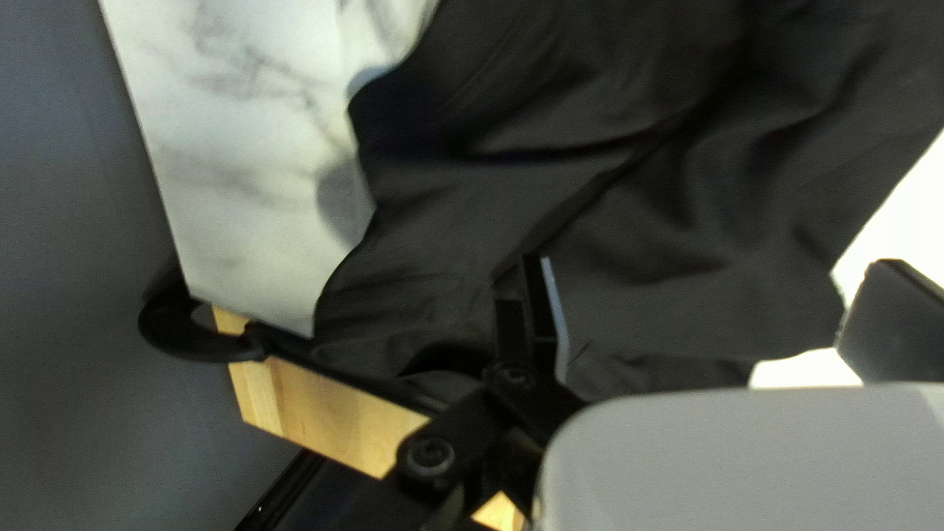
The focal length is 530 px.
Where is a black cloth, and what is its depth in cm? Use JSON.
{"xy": [673, 140], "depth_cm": 20.0}
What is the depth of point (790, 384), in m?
0.270
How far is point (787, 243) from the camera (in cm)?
21.1
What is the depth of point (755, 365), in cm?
24.9
